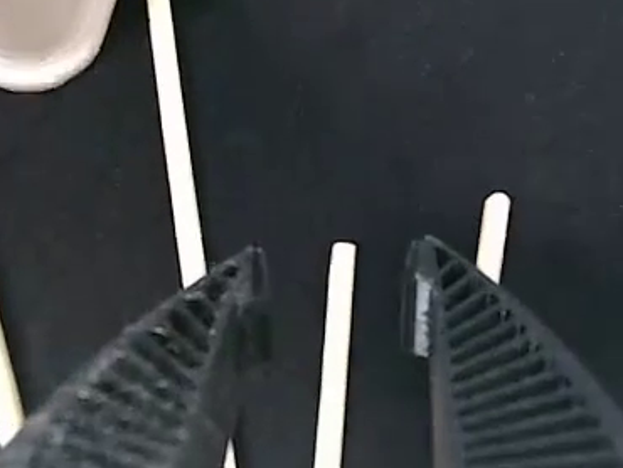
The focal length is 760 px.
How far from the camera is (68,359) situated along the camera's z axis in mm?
181

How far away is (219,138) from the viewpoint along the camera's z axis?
0.194m

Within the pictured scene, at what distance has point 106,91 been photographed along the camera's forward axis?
19.4 cm

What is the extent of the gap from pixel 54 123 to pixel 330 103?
0.070 metres

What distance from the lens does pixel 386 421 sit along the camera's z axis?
0.595 ft

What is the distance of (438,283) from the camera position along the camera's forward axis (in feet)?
0.419

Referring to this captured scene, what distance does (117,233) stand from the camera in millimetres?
187

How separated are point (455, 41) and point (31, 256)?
12.1 cm

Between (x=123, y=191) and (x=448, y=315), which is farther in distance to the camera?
(x=123, y=191)

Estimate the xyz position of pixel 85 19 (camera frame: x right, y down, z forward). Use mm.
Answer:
(-57, -54, 190)

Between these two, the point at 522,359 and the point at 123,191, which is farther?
the point at 123,191

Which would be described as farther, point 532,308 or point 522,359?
point 532,308

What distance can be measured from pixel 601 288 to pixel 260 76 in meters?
0.102

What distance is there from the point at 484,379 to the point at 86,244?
11.5cm

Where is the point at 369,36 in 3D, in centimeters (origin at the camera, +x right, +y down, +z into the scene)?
(1.6, -5.3, 20.1)

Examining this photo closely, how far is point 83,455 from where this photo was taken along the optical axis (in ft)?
0.304

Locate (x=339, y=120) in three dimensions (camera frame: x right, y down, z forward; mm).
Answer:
(7, -29, 196)

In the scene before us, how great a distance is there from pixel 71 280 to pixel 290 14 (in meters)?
0.088

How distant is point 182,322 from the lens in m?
0.117

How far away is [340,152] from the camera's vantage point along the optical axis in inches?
7.64

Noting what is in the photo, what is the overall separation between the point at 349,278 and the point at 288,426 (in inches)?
1.45
